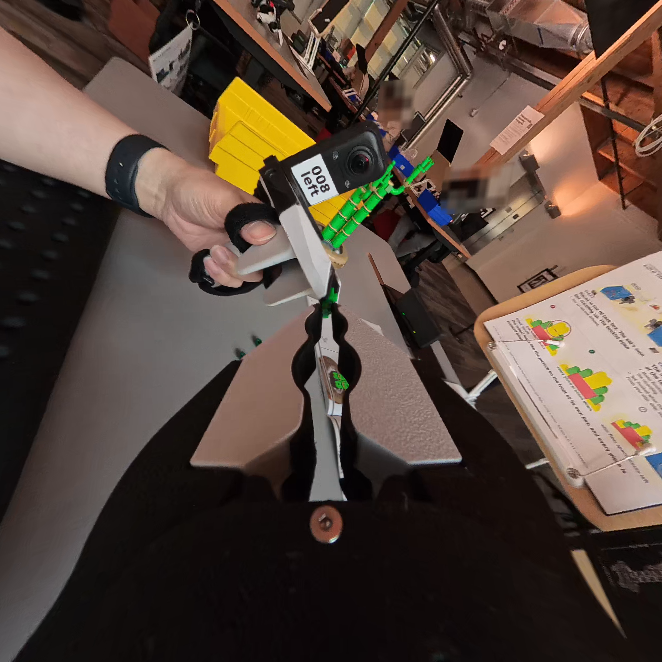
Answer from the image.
> What distance separates the bench located at (150, 322) from the camera? (Unit: centimeters) Leave out the unit.
25.3
> How far into the scene is the green bamboo model located at (352, 211), counting from the camera? (Unit: centimeters) Leave out the unit.
45.3
> Depth of pixel (608, 75) from the viewer? (Unit: centimeters) Leave out the unit.
395.7
> Does pixel (454, 331) fall at a range of less than 400 centimeters from the camera? (yes/no)
yes
> Give the depth of pixel (320, 550) relative to the camera. (Unit: centimeters) Leave out the unit.
4.7
> Give the depth of pixel (420, 341) relative to the camera. (Unit: centimeters) Leave out the unit.
61.3
> Of pixel (362, 504) and pixel (549, 495), which sits deeper in the scene?
pixel (549, 495)
> Straight-line distance, the green bamboo model located at (352, 211) to the bench located at (150, 322)? (Unit: centimeters) Leave out the unit.
34.0
